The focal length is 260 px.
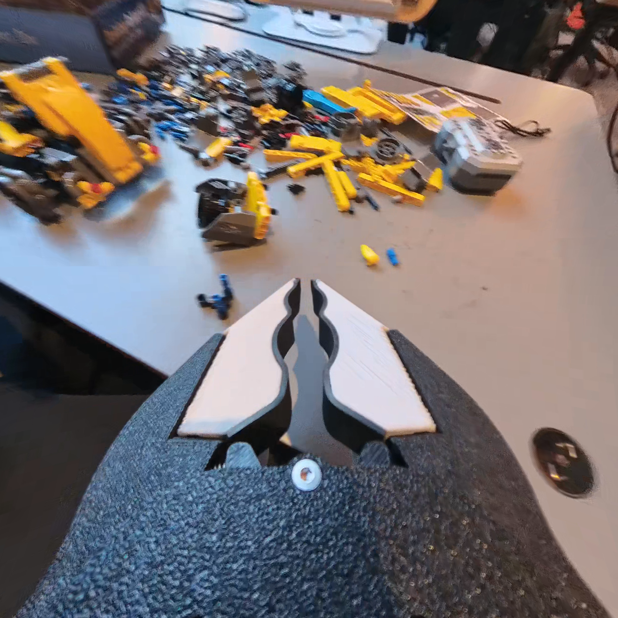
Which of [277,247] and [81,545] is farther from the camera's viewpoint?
[277,247]

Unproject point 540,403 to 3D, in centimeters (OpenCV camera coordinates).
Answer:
(14.9, 6.1, 16.7)

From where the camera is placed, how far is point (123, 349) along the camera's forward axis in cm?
16.4

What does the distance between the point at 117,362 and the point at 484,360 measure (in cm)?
33.7

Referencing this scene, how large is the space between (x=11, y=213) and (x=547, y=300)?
44.8cm

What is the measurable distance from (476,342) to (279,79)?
1.402 ft

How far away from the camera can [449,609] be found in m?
0.037

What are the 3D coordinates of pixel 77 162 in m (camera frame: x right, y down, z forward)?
(-0.177, -0.112, 0.198)

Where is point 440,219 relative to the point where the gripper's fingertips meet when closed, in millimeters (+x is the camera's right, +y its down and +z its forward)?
(129, -74, 102)

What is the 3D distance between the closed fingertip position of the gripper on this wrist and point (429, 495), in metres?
0.117

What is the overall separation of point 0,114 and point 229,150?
18.1cm

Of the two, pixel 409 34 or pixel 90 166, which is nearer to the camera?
pixel 90 166

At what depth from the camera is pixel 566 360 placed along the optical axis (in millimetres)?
184

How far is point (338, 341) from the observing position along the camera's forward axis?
92mm

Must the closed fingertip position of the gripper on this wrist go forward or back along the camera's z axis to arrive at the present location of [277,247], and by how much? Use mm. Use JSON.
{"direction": "forward", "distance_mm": 67}

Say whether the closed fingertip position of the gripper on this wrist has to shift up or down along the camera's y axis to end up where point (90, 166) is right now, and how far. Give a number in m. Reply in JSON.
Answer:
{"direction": "up", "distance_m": 0.098}

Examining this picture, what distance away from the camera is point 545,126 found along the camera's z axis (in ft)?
1.273

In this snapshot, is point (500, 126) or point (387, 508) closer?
point (387, 508)

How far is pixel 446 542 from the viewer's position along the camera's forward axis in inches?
1.69

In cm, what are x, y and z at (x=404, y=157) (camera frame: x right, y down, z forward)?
(10.8, -17.2, 29.4)

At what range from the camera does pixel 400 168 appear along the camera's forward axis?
0.282 metres

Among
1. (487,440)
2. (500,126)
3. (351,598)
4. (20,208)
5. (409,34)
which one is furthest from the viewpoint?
(409,34)

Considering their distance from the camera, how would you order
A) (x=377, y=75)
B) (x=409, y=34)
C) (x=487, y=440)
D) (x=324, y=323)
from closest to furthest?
(x=487, y=440) → (x=324, y=323) → (x=377, y=75) → (x=409, y=34)

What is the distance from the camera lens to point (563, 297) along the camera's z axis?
215mm

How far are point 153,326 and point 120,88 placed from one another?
35.8 centimetres

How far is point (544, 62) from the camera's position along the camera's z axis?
8.377ft

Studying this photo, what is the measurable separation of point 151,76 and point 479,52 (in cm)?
293.4
